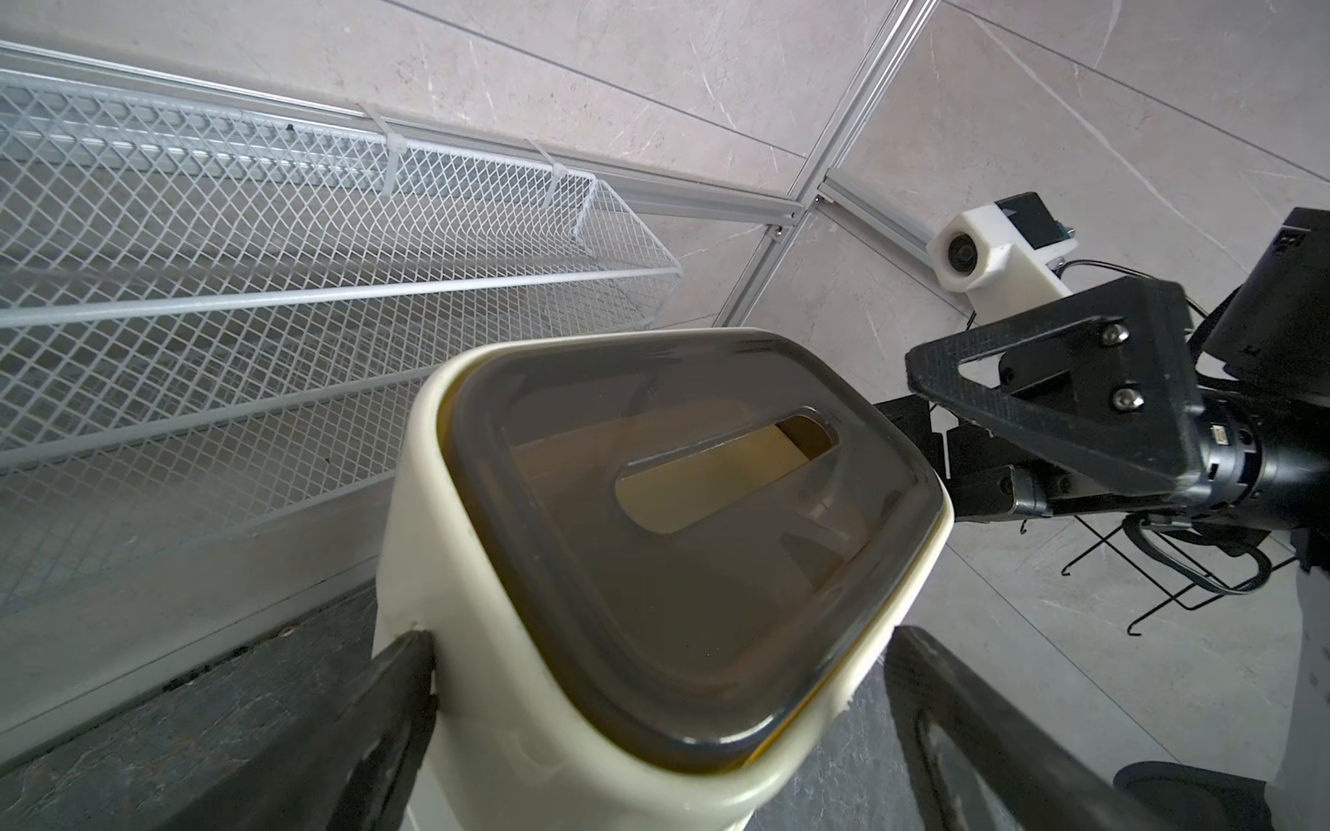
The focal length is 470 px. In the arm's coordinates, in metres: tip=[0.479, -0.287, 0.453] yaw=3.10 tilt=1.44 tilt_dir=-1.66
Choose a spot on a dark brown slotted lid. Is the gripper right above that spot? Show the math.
Dark brown slotted lid: at (612, 561)
Spot straight below the gripper: (665, 660)
Gap right in the picture: about -0.016 m
Gap up in the picture: about 0.013 m
Picture right, in the arm's axes = (cos(yaw), sin(yaw)) = (cos(3.10), sin(3.10)) = (-0.999, 0.042)
Picture up, in the arm's axes = (-sin(yaw), cos(yaw)) = (-0.042, -0.999)
Move = gap right * picture right + gap up * picture up = -0.016 * (-0.999, 0.042) + 0.013 * (-0.042, -0.999) = (0.015, -0.014) m
New position = tip + move = (0.479, -0.287) + (0.015, -0.014) = (0.494, -0.301) m
Length of the move = sqrt(0.015^2 + (-0.014)^2) = 0.021 m
Lined up (within 0.02 m)? 0.021 >= 0.02, so no
